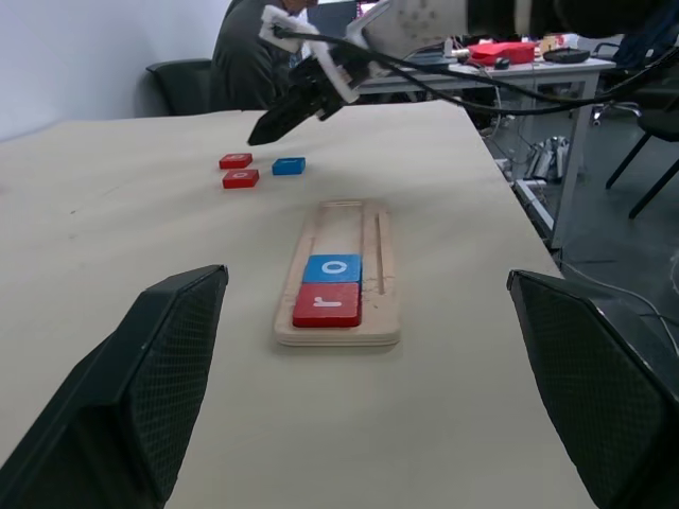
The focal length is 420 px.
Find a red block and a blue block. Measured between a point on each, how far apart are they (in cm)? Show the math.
Red block: pixel (324, 306), depth: about 20.8 cm
Blue block: pixel (324, 267), depth: about 24.0 cm
Gap across the image: about 1.9 cm
Depth gap = 24.0 - 20.8 = 3.2 cm
Distance = sqrt(gap across the image^2 + depth gap^2) = sqrt(1.9^2 + 3.2^2) = 3.7 cm
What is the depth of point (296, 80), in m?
0.39
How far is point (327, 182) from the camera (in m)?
0.40
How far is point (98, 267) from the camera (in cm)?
28.6
